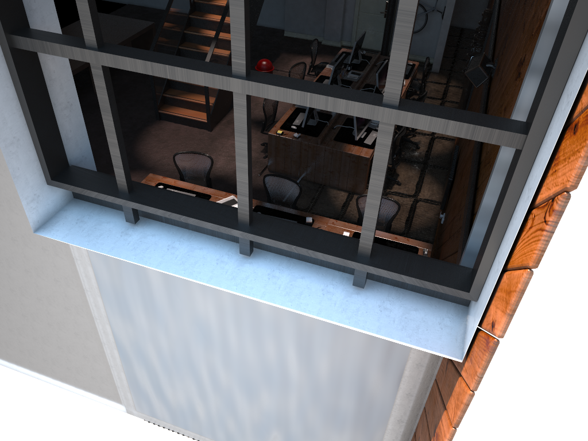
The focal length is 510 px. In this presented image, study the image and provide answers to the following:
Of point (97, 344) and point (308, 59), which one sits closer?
point (97, 344)

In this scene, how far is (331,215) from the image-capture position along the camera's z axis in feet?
26.4

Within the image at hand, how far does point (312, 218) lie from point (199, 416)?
2941 mm

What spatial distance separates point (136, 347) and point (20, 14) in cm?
295

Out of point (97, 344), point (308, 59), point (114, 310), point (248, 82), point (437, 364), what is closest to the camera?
point (248, 82)

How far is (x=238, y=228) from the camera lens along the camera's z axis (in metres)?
2.55

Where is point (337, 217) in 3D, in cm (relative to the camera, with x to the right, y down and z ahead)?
(69, -5, 801)

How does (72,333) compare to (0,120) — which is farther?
(72,333)

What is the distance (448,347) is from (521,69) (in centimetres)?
171

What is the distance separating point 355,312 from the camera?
2479 millimetres

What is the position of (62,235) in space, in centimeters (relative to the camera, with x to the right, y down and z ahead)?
(-128, 8, 282)

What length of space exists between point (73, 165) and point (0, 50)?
2.65 ft

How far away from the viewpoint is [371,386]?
3.63 m

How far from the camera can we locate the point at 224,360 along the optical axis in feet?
13.4

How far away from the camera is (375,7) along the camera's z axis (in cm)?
1264

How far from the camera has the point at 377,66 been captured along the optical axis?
10692mm

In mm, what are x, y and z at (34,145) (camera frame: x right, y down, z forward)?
(-1359, -393, 2668)

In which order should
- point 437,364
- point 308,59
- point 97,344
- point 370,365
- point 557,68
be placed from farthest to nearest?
point 308,59 → point 97,344 → point 370,365 → point 437,364 → point 557,68

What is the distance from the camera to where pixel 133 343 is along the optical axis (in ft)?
14.5

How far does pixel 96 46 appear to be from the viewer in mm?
2215

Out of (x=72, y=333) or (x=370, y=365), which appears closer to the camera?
(x=370, y=365)

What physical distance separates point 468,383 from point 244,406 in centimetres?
279

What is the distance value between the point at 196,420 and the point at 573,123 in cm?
446
